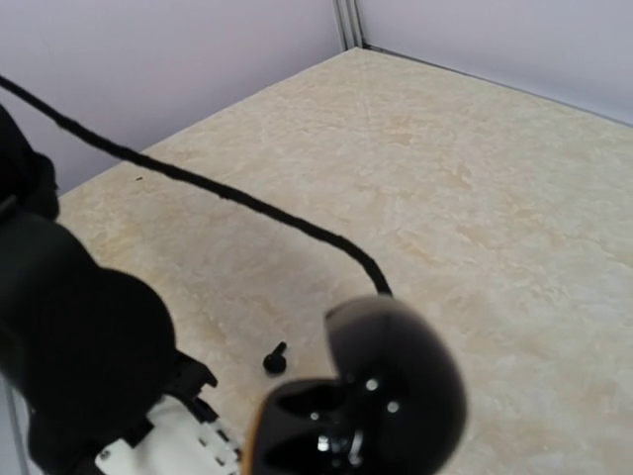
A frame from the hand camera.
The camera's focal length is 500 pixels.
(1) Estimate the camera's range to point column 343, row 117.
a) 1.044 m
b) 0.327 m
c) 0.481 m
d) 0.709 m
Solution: d
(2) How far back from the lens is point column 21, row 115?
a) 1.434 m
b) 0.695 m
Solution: b
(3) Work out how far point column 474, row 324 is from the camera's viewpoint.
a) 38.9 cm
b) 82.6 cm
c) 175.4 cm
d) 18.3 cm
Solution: a
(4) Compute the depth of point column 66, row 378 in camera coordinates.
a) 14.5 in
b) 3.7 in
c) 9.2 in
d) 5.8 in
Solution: d
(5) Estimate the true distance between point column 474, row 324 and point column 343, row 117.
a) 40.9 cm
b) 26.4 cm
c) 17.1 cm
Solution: a
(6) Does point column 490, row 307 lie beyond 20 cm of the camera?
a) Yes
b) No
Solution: a
